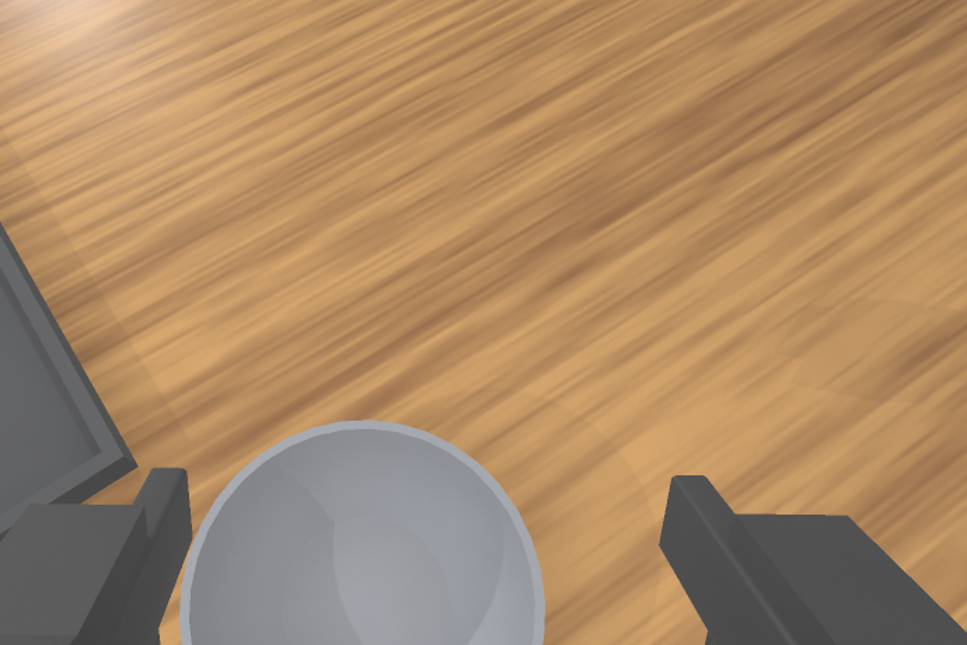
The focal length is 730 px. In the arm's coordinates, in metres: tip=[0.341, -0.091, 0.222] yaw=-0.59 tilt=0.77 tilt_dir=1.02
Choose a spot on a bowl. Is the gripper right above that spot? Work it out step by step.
Bowl: at (363, 555)
Spot straight below the gripper: (410, 576)
Offset right in the image ≈ -0.017 m
Offset up in the image ≈ 0.007 m
Image right, in the arm's axes = (cos(yaw), sin(yaw)) = (cos(-0.59), sin(-0.59)) = (0.831, -0.556)
Image up, in the arm's axes = (-sin(yaw), cos(yaw)) = (0.556, 0.831)
Move = offset right * image right + offset up * image up = -0.017 * (0.831, -0.556) + 0.007 * (0.556, 0.831) = (-0.010, 0.015) m
Goal = tip + move = (0.341, -0.091) + (-0.010, 0.015) = (0.331, -0.076) m
Distance to move = sqrt((-0.010)^2 + 0.015^2) = 0.018 m
Lined up (within 0.02 m)? 0.018 < 0.02, so yes
